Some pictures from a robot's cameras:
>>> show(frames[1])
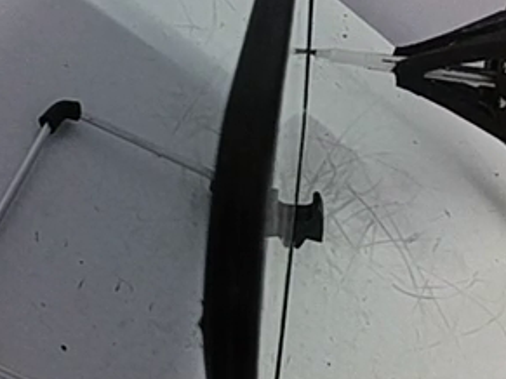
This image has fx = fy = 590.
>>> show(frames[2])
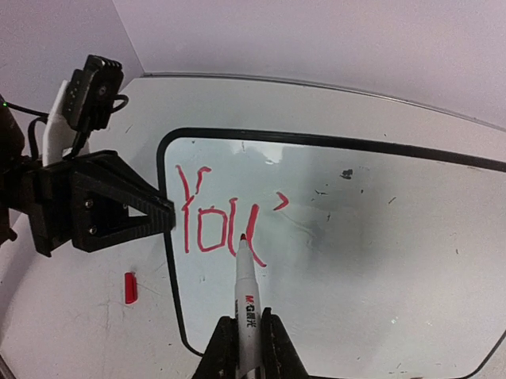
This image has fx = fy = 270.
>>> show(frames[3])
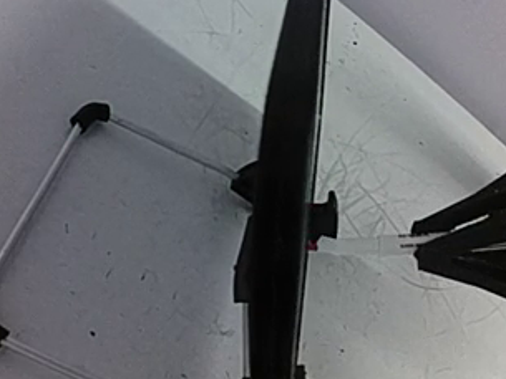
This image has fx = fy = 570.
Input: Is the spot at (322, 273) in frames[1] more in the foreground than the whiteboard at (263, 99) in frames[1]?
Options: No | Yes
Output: No
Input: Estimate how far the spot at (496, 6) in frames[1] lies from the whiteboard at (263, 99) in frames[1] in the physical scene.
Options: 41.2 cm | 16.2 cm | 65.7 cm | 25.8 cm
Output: 65.7 cm
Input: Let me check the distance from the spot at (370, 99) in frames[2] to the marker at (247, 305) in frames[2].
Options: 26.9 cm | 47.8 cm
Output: 47.8 cm
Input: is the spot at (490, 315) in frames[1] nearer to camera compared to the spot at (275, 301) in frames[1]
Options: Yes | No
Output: No
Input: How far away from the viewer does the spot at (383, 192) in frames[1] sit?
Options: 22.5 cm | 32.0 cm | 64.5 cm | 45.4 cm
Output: 45.4 cm
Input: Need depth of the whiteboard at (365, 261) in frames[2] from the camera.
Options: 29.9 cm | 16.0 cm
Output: 16.0 cm
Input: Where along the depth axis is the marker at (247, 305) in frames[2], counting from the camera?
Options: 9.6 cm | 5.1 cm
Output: 9.6 cm
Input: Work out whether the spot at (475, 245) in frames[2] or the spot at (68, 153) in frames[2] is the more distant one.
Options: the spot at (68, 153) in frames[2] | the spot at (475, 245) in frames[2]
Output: the spot at (68, 153) in frames[2]
